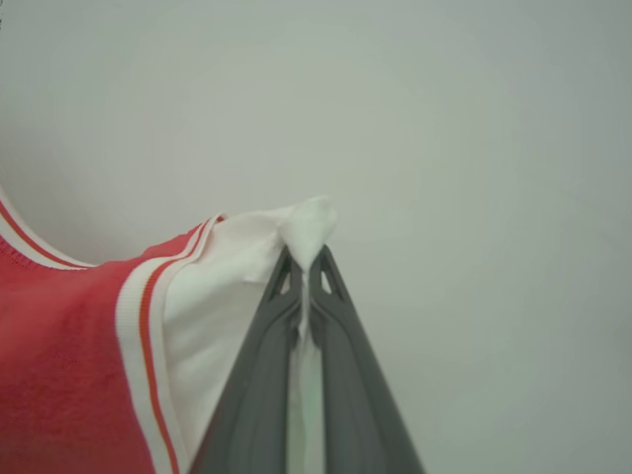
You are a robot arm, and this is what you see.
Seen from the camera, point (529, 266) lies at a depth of 25.0 centimeters.
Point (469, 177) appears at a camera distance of 24.2 centimeters.
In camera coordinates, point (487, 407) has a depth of 26.5 centimeters.
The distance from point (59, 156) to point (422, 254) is 30.3 centimeters.
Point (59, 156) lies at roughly 24.9 centimeters from the camera.
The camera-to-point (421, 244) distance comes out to 25.2 centimeters.
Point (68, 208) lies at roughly 24.8 centimeters from the camera.
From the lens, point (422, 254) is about 25.3 centimeters away.
